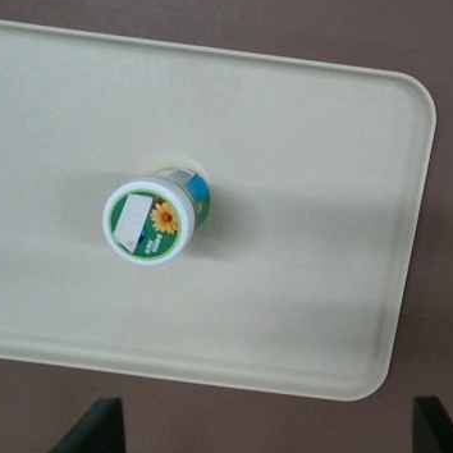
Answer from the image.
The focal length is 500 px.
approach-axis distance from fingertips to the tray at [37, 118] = 23 centimetres
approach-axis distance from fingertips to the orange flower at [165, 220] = 16 centimetres
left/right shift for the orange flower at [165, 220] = Left by 8 centimetres
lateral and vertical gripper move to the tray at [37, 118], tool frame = Left by 19 centimetres, then up by 11 centimetres
